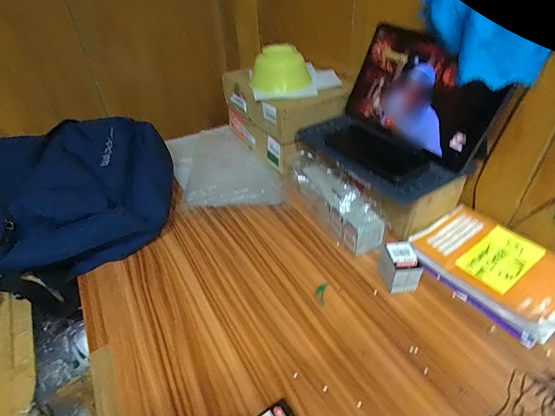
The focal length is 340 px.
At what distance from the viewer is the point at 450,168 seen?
1.731ft

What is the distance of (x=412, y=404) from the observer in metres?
0.37

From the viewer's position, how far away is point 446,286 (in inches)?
19.54

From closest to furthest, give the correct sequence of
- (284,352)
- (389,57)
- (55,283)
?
1. (284,352)
2. (55,283)
3. (389,57)

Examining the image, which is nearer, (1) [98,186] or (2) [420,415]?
(2) [420,415]

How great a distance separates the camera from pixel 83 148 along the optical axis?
64.8cm

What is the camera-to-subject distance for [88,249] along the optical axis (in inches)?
20.57

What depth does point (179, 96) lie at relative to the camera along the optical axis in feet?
3.83

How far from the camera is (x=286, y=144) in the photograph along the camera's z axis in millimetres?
681

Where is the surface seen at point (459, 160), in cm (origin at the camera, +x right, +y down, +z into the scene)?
(27.5, -7.2, 51.8)

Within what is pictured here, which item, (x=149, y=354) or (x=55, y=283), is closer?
(x=149, y=354)

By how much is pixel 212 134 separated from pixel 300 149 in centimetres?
29.1

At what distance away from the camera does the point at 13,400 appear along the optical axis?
38.8cm

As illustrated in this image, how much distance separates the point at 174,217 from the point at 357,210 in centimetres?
32.5

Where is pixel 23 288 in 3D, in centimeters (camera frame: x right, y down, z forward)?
(-40.1, 12.7, 53.9)

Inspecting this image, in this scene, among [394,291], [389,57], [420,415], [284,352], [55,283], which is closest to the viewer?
[420,415]

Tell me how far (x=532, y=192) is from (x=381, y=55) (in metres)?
0.33

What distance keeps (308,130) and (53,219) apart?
456 mm

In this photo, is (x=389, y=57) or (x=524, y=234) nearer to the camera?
(x=524, y=234)

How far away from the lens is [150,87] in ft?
3.54

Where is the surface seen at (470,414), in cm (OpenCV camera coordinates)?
(20.5, 22.0, 36.4)

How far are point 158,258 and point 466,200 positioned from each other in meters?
0.53

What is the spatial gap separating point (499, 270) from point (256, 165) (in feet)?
1.63
